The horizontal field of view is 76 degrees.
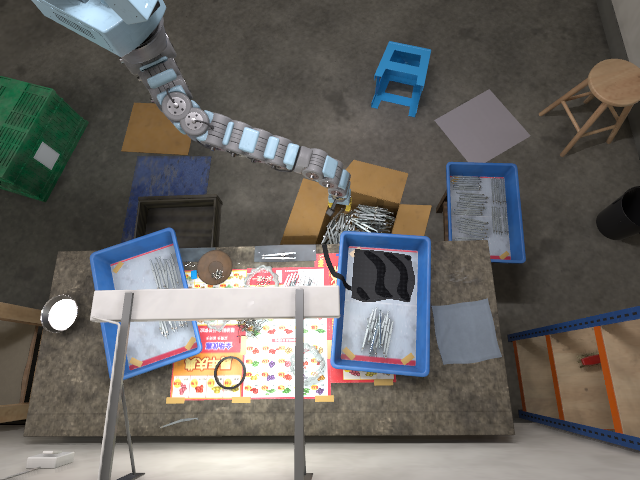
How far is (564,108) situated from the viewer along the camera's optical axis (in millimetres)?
2457

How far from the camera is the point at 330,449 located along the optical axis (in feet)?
4.554

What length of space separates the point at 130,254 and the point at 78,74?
79.00 inches

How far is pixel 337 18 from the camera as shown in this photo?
2.981m

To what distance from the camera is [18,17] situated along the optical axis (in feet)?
10.369

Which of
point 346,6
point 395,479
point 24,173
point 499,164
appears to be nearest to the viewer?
point 395,479

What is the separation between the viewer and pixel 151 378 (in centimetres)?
157.7

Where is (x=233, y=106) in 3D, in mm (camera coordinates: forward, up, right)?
(2805, 909, -589)

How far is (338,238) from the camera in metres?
1.950

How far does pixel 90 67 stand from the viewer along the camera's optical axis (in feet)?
9.762

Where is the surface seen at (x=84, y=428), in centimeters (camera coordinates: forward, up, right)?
(153.6, -70.3, -87.8)

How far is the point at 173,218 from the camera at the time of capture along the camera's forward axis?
1.902 metres

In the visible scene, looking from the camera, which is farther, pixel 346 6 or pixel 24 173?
pixel 346 6

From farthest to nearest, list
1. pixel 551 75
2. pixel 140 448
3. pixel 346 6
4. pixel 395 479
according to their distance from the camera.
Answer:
pixel 346 6 → pixel 551 75 → pixel 140 448 → pixel 395 479

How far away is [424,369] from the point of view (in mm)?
1453

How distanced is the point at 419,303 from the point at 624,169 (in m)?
1.862

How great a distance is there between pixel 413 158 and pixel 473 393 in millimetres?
1548

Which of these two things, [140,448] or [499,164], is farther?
[499,164]

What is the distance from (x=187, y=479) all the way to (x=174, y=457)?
30.5cm

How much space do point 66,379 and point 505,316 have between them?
2.129 meters

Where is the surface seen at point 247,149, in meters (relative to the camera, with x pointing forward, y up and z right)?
(1.306, 0.287, -0.230)

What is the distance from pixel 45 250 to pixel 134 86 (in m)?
1.261

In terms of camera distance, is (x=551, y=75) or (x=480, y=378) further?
(x=551, y=75)
